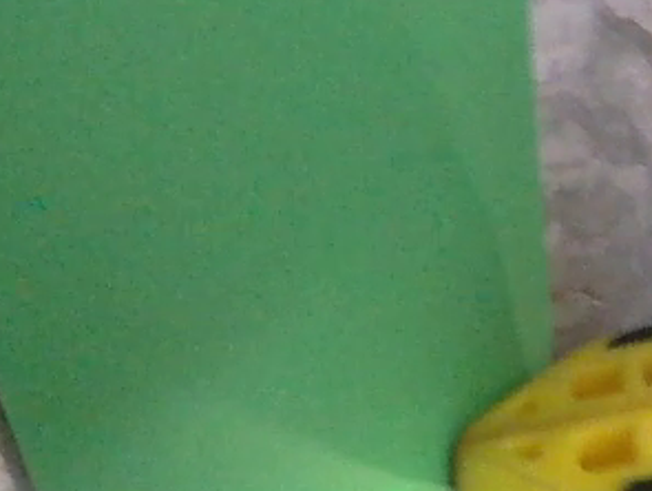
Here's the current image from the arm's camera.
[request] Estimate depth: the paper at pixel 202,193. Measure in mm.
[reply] 114
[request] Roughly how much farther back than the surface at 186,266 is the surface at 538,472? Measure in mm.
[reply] 23
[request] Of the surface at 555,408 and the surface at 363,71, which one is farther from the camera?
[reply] surface at 555,408
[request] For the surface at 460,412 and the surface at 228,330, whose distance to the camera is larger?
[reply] surface at 460,412
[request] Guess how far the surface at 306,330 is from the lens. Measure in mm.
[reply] 131
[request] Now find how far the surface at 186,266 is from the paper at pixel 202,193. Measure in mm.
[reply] 10
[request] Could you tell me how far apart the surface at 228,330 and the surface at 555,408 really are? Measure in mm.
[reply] 65
